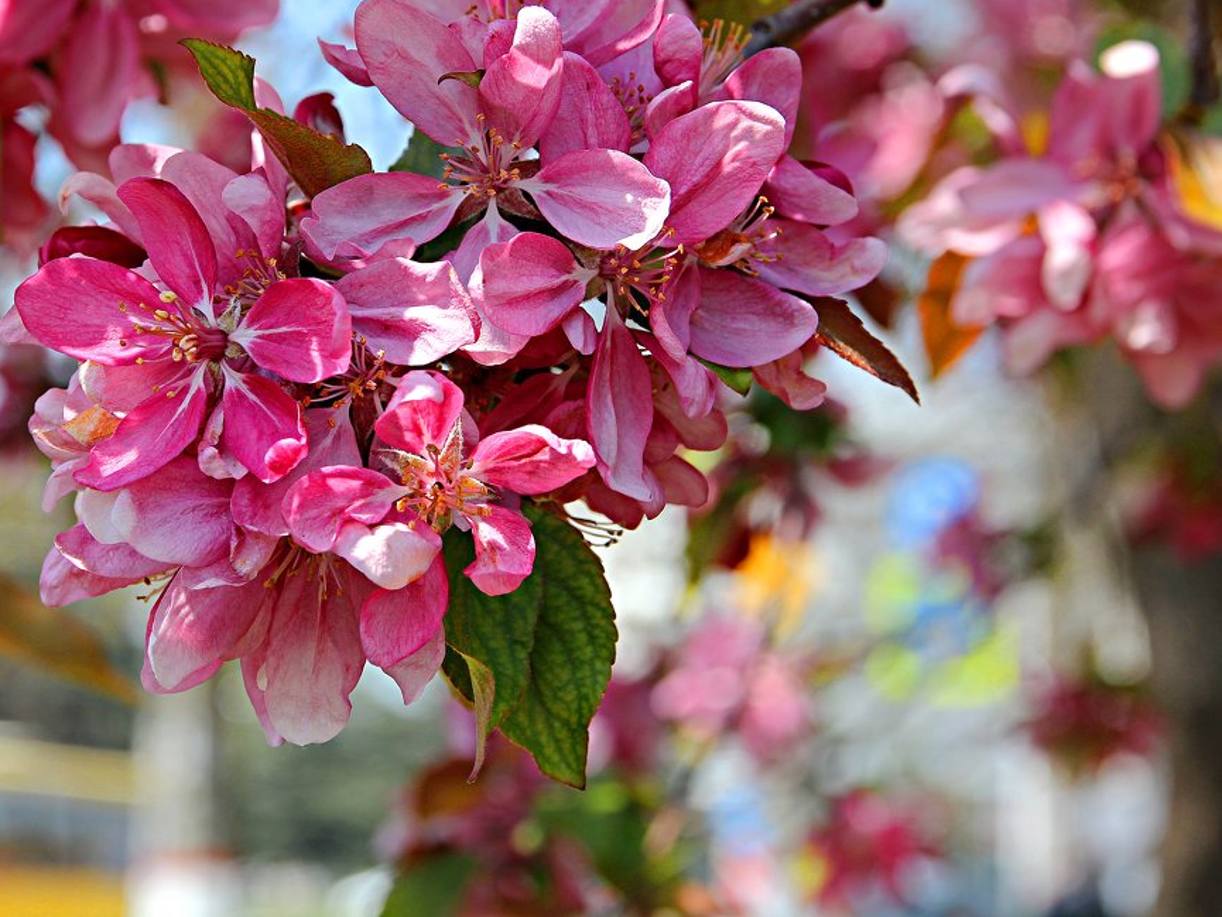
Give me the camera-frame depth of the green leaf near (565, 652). I'd say 30.4 centimetres.
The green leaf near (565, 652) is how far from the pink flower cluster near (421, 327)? Looks like 5.0 centimetres.
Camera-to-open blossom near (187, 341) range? Somewhere near 29.1 centimetres.
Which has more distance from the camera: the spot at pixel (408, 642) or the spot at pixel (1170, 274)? I'd go with the spot at pixel (1170, 274).
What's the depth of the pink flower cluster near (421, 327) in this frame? Roughly 28.6 centimetres from the viewpoint.
